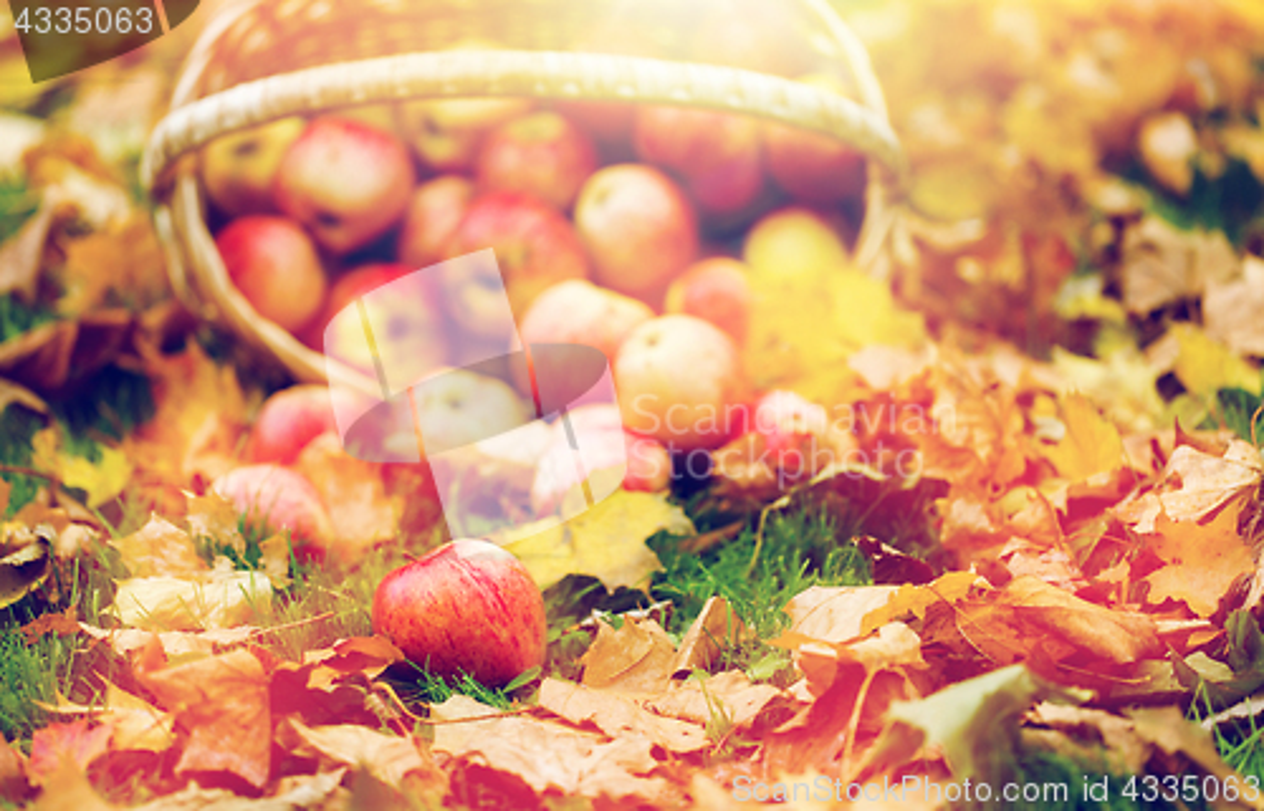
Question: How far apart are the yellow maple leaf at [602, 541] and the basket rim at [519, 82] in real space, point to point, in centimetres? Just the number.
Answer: 26.4

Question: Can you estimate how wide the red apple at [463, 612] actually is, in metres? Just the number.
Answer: 0.075

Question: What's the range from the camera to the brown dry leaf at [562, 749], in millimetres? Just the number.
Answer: 502

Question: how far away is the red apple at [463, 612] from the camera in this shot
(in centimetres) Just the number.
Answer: 54.7

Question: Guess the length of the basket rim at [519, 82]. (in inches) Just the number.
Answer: 15.7

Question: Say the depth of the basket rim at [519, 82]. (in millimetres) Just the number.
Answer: 701

